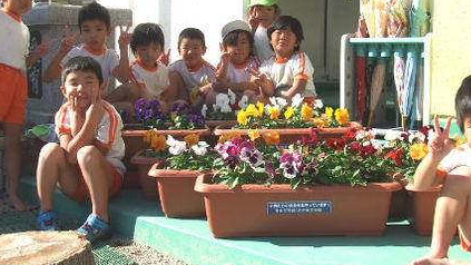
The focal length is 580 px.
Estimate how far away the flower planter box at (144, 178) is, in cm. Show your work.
Endpoints: (149, 150), (146, 199)
Real span ≈ 28.2 cm
Apparent span = √((149 − 146)² + (199 − 150)²) = 49 px
Depth = focal length × real span / apparent span = 580 × 28.2 / 49 = 333.8 cm
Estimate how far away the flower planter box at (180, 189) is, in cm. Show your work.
Endpoints: (147, 174), (200, 174)
Real span ≈ 26.8 cm
Apparent span = 200 − 147 = 53 px
Depth = focal length × real span / apparent span = 580 × 26.8 / 53 = 293.3 cm
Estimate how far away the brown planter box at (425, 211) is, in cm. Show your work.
Endpoints: (423, 191), (423, 236)
Real span ≈ 20.3 cm
Apparent span = 236 − 191 = 45 px
Depth = focal length × real span / apparent span = 580 × 20.3 / 45 = 261.6 cm
